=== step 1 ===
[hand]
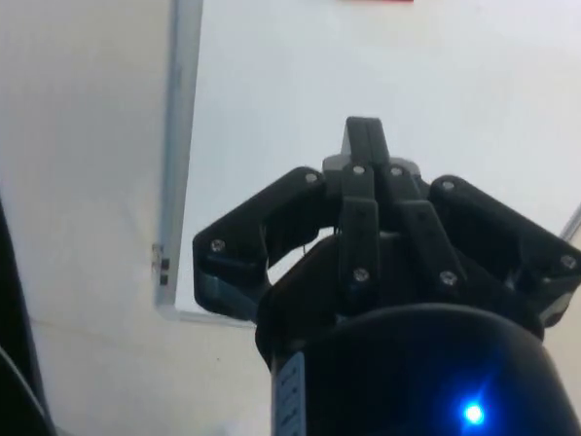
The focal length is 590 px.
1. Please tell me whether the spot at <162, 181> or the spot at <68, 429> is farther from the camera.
spot at <68, 429>
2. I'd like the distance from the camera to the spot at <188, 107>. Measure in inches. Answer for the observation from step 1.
19.2
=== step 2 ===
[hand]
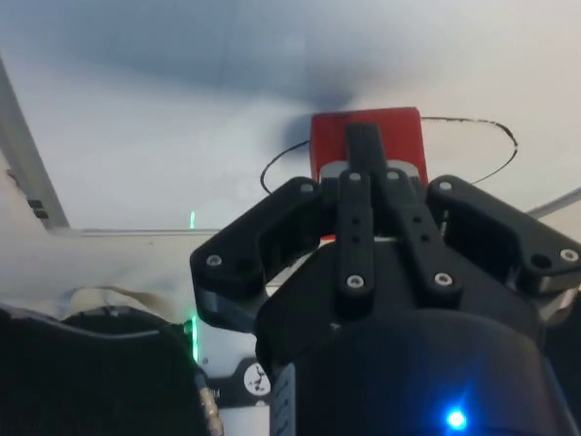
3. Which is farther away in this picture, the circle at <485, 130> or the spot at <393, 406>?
circle at <485, 130>
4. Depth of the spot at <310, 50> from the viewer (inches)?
9.0
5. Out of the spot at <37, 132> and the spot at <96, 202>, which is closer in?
spot at <37, 132>
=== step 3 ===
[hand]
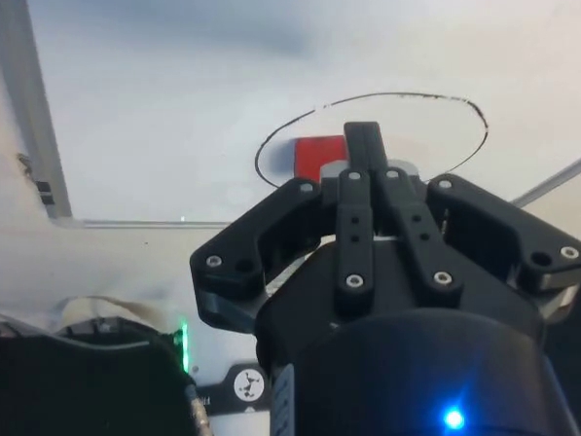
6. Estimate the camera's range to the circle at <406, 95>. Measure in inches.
12.9
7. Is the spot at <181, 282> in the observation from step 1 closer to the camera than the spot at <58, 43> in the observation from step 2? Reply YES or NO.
NO
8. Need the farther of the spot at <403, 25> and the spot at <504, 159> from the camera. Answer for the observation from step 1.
spot at <504, 159>
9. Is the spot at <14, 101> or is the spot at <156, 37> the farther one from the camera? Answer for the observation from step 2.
spot at <14, 101>
